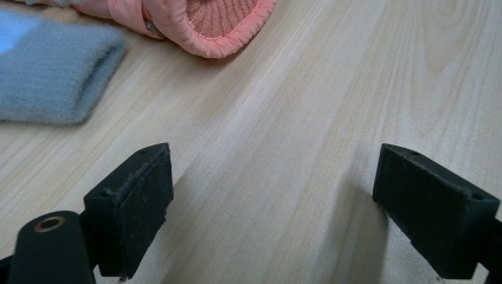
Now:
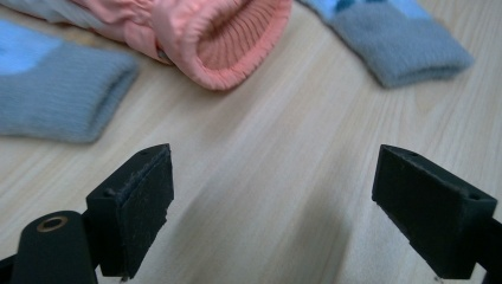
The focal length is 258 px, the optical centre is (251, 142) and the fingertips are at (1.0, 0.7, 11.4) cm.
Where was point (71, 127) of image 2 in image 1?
[55, 105]
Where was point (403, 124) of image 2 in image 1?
[415, 85]
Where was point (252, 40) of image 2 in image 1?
[247, 7]
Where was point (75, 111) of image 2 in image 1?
[58, 88]
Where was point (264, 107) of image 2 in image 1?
[265, 76]
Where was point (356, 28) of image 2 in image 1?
out of view
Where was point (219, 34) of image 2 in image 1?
out of view
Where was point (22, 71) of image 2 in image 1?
out of view
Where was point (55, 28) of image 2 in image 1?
[34, 10]
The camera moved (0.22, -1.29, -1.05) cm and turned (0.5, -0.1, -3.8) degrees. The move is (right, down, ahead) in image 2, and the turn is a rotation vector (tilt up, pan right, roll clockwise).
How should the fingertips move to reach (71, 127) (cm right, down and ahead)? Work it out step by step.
Match in image 1: (55, 105)
Lens distortion: small
Corrected for the turn = (55, 105) rotated by (-0.5, 0.1, 3.8) degrees = (59, 94)
Disparity in y = 94 − 127 = -33 px
Pixels from centre = 94 − 142 = -48 px
Depth = (focal length × move down − pixels from centre × move ahead) ÷ disparity = (258 × (-1.29) − (-48) × (-1.05)) ÷ (-33) = (-332.82 − 50.4) ÷ (-33) = -383.22 ÷ (-33) = 11.6 cm
Right of the camera = (x − centre x) × depth ÷ focal length = (71 − 251) × 11.6 ÷ 258 = -8.1 cm
Down from the camera = (y − centre y) × depth ÷ focal length = (127 − 142) × 11.6 ÷ 258 = -0.7 cm
Offset = (right, down, depth) − fingertips = (-8.1, -0.7, 11.6) − (1.0, 0.7, 11.4) = (-9.1, -1.4, 0.2) cm
Between the fingers? no
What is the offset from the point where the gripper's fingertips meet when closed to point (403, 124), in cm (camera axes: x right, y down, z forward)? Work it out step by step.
Match in image 1: (415, 85)
Lens distortion: small
Corrected for the turn = (415, 85) rotated by (-0.5, 0.1, 3.8) degrees = (419, 98)
Disparity in y = 98 − 124 = -26 px
Pixels from centre = 98 − 142 = -44 px
Depth = (focal length × move down − pixels from centre × move ahead) ÷ disparity = (258 × (-1.29) − (-44) × (-1.05)) ÷ (-26) = (-332.82 − 46.2) ÷ (-26) = -379.02 ÷ (-26) = 14.6 cm
Right of the camera = (x − centre x) × depth ÷ focal length = (403 − 251) × 14.6 ÷ 258 = 8.6 cm
Down from the camera = (y − centre y) × depth ÷ focal length = (124 − 142) × 14.6 ÷ 258 = -1.0 cm
Offset = (right, down, depth) − fingertips = (8.6, -1.0, 14.6) − (1.0, 0.7, 11.4) = (7.6, -1.7, 3.2) cm
Between the fingers? no
